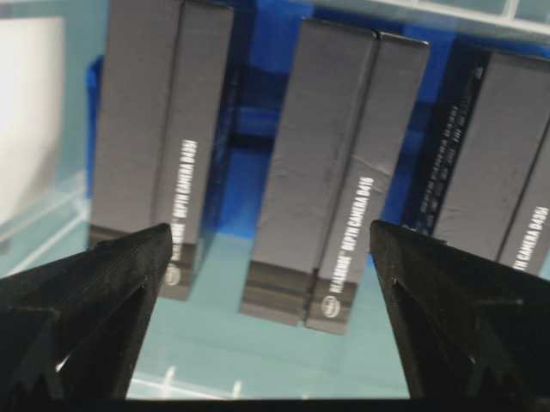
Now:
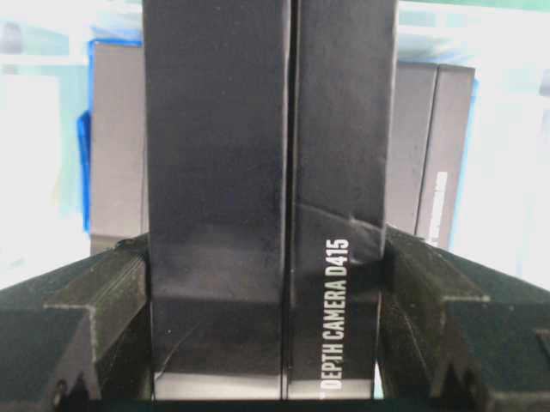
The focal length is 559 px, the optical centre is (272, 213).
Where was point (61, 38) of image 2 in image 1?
out of view
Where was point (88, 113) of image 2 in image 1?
[100, 58]
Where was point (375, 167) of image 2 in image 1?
moved
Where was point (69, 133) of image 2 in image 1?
[74, 84]
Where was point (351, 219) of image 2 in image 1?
moved
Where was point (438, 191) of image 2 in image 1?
[532, 230]
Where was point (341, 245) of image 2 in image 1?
moved
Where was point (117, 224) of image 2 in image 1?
[122, 216]
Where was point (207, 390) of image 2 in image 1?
out of view
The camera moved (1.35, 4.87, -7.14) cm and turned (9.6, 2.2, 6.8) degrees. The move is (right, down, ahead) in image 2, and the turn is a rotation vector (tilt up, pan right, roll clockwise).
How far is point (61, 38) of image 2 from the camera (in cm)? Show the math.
Match in image 1: out of view, so can't triangulate
Depth ~ 35.5 cm
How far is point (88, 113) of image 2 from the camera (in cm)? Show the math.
Match in image 1: (100, 58)
Lens distortion: small
Without the rotation = (100, 58) rotated by (-9.6, -2.2, -6.8) degrees = (70, 176)
Parallax in y = 176 - 113 = 63 px
Pixels from centre = 176 - 213 = -37 px
Depth = (focal length * move down - pixels from centre * move ahead) / parallax = (559 * 4.87 - (-37) * (-7.14)) / 63 = (2722.33 - 264.18) / 63 = 2458.15 / 63 = 39.0 cm
